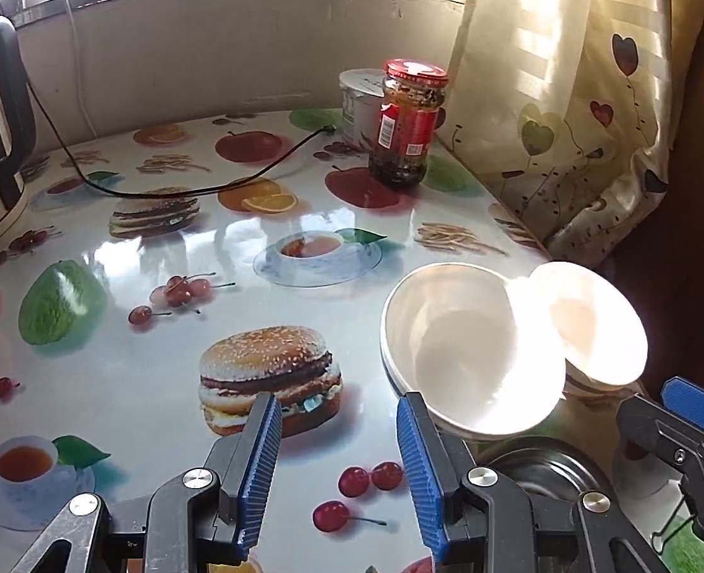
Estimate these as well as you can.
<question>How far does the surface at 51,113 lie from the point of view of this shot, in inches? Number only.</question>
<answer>15.2</answer>
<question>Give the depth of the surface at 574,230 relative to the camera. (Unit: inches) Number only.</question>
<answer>20.9</answer>
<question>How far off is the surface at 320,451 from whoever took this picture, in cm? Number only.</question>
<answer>21.8</answer>
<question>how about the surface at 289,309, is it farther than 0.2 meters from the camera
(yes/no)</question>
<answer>yes</answer>
